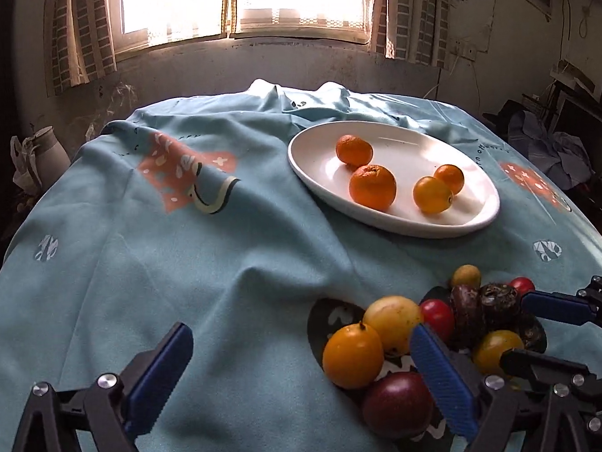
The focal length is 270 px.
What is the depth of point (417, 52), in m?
0.735
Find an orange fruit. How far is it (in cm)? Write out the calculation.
Position in the image: (372, 184)
Edge pixels: (350, 178), (396, 193)
Size in the image = sqrt((396 - 350)^2 + (193 - 178)^2) = 48 px
Physical size ≈ 4.5 cm
Depth = focal length * physical size / size in the image = 270 * 4.5 / 48 = 25.3 cm
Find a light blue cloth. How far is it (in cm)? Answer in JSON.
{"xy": [259, 451], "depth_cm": 11.6}
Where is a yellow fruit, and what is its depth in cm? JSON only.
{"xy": [467, 274], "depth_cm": 17.9}
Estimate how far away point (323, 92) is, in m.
0.564
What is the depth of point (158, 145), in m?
0.292
